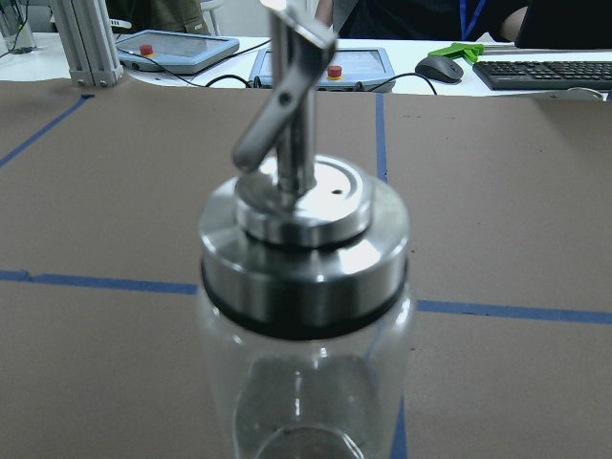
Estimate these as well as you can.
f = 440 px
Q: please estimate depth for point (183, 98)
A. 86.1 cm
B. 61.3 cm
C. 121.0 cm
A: B
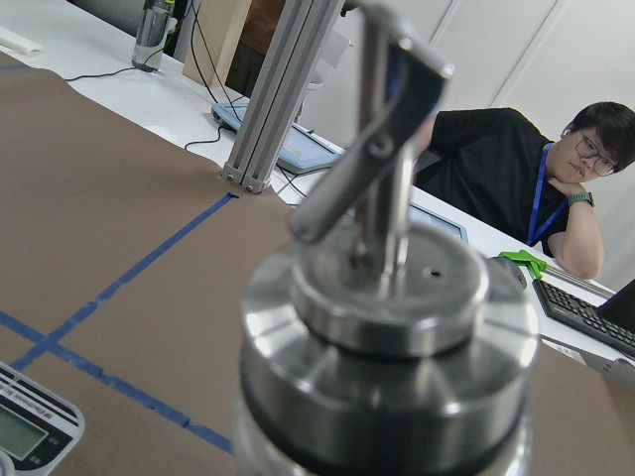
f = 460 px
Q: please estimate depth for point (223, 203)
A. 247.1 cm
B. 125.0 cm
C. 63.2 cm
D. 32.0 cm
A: C
